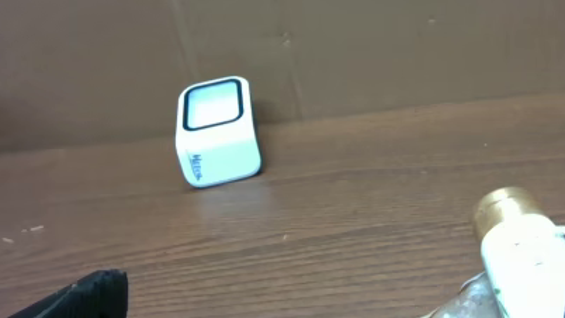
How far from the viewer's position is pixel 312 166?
1.745 ft

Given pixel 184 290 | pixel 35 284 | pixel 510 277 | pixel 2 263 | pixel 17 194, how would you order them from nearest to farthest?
pixel 510 277, pixel 184 290, pixel 35 284, pixel 2 263, pixel 17 194

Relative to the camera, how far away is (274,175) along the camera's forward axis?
53.7 cm

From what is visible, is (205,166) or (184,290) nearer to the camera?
(184,290)

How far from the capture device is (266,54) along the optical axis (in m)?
0.625

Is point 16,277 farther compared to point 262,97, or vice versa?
point 262,97

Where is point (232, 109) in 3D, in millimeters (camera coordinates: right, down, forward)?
(-57, -60, 549)

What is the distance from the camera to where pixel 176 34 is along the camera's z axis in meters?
0.645

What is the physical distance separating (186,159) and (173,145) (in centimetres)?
16.4

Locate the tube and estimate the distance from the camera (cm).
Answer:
(531, 280), 23.6 cm

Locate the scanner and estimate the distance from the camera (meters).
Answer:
(219, 132), 0.524 meters

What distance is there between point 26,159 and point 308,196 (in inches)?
20.42

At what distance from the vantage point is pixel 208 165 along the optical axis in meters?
0.532

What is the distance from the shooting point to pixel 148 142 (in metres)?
0.721

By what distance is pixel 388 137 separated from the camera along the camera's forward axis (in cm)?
55.1

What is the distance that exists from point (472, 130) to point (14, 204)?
1.905ft

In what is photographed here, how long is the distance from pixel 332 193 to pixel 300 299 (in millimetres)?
142

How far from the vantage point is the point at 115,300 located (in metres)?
0.099

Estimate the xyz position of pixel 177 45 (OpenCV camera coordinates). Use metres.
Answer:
(-0.144, -0.159, 0.653)
